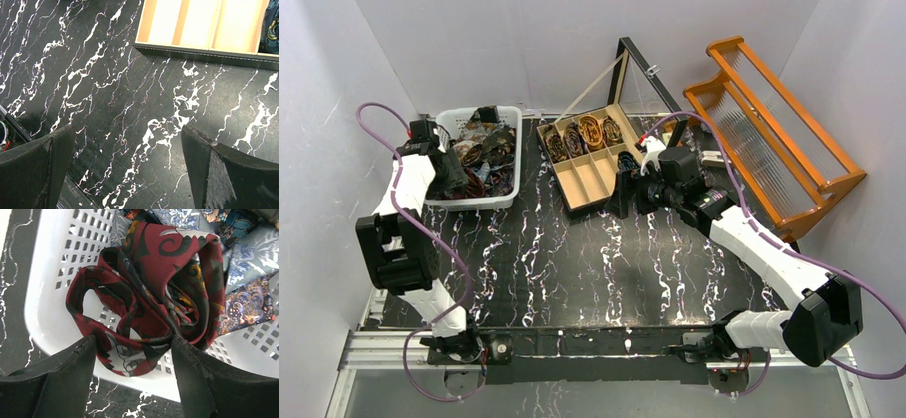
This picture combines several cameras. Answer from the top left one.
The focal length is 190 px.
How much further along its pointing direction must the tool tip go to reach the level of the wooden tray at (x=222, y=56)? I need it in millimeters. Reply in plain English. Measured along the approach axis, the fingertips are short of the wooden tray at (x=222, y=56) by 143 mm.
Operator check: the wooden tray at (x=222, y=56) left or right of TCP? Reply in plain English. The lateral correction needed for the wooden tray at (x=222, y=56) is to the right.
